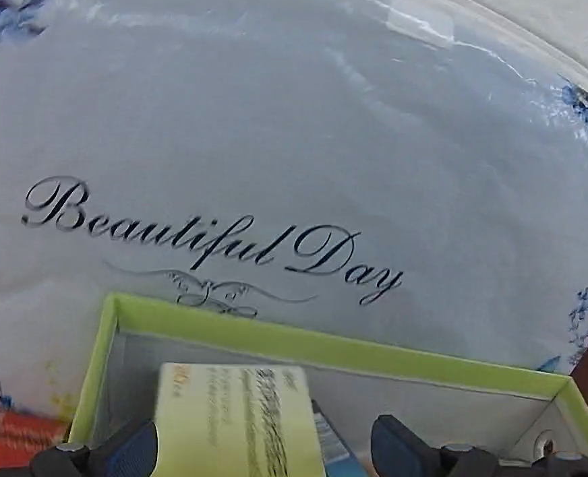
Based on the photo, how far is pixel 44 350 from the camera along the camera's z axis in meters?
0.230

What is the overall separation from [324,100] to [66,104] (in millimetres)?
99

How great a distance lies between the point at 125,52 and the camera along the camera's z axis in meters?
0.170

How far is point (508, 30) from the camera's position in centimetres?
20.3

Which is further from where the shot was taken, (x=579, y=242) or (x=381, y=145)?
(x=579, y=242)

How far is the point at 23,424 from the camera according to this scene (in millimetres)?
237

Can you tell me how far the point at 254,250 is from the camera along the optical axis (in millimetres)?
215

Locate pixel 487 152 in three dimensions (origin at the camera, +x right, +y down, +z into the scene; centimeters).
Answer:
(8.4, -3.9, 20.7)

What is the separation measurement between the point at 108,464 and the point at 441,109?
0.175 meters

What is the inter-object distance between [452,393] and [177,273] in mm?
165

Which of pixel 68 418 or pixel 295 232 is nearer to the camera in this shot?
pixel 295 232

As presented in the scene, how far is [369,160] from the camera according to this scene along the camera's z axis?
7.99 inches

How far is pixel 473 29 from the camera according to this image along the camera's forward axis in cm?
18.7

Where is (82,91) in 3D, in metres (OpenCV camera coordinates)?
(-0.079, -0.058, 0.173)

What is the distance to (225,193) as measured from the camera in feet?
0.662

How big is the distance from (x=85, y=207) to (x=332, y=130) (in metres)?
0.105

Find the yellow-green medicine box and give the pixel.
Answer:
(238, 465)

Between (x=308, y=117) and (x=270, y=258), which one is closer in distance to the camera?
(x=308, y=117)
